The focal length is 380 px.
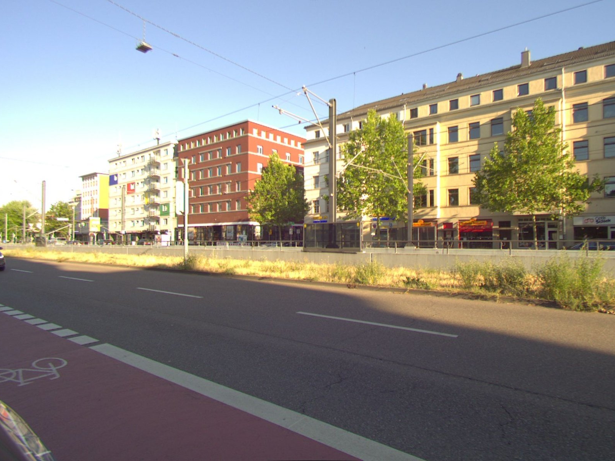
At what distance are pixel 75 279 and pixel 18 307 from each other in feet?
19.4

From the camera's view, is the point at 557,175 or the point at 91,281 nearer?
the point at 91,281

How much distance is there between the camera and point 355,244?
1551 centimetres

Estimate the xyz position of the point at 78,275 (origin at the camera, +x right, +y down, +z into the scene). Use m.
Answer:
(-8.94, 1.72, 15.24)

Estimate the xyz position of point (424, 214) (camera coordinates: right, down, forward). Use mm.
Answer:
(13123, -1787, 42846)

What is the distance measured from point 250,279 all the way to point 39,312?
5.74 meters

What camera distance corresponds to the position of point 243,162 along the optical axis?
63.7 m

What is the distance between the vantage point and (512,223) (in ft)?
144

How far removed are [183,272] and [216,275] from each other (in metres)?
2.02

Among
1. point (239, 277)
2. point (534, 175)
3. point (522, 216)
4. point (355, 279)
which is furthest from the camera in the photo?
point (522, 216)

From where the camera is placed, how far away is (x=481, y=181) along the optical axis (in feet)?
107

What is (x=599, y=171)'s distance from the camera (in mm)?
33327

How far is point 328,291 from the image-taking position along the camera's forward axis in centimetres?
978

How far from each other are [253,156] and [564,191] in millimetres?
46279

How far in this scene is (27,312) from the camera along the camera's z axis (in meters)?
7.76

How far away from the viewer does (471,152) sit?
4041 cm

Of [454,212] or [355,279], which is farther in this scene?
[454,212]

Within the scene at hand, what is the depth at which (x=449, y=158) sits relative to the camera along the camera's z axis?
42.0 m

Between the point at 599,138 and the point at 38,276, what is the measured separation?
41767 mm

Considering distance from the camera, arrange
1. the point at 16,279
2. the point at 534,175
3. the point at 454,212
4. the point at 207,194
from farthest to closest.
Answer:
1. the point at 207,194
2. the point at 454,212
3. the point at 534,175
4. the point at 16,279

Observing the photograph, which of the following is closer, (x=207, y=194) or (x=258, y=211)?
(x=258, y=211)

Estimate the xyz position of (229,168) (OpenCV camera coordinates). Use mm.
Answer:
(-13506, -10544, 66803)

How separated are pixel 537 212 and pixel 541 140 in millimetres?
8428
